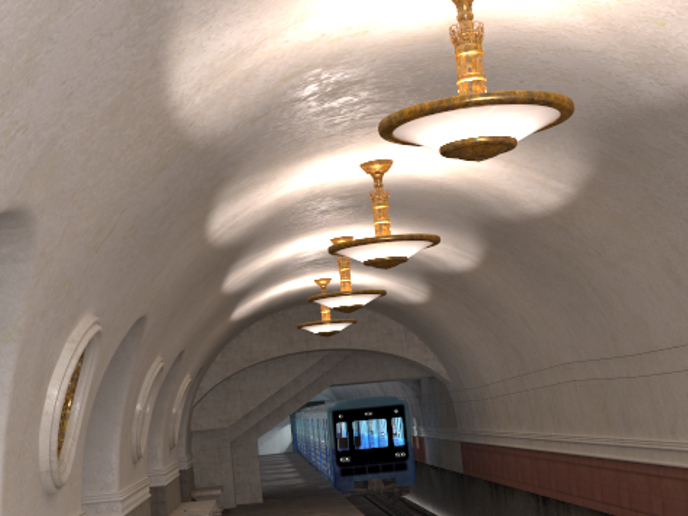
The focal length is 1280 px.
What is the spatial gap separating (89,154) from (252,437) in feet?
72.8

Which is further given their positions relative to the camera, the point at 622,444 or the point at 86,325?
the point at 622,444

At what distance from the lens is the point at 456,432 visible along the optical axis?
2663 cm

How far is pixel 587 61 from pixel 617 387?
7.00 metres

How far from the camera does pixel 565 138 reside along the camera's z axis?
9.89m

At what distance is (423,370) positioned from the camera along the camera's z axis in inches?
1113

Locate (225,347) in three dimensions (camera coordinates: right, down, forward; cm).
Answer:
(-237, 178, 2548)

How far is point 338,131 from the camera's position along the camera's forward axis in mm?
9891

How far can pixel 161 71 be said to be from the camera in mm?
6032

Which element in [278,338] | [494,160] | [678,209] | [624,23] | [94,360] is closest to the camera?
[624,23]

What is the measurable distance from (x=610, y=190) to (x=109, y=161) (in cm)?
526

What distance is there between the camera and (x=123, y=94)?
231 inches

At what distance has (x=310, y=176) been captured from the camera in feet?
37.6

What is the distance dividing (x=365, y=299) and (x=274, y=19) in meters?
9.75

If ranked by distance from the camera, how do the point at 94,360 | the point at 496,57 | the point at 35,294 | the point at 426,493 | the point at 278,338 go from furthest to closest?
the point at 426,493, the point at 278,338, the point at 94,360, the point at 496,57, the point at 35,294

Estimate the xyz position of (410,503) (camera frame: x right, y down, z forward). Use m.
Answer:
(1.92, 7.06, 36.62)

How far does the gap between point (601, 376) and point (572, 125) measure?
236 inches

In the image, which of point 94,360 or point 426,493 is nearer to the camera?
point 94,360

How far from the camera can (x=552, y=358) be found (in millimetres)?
16837

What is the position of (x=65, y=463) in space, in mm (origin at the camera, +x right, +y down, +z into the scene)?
(-1929, 1421, 8813)

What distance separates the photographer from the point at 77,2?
14.8ft

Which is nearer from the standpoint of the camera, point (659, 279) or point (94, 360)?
point (94, 360)

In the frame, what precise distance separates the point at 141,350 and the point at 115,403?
0.66 meters
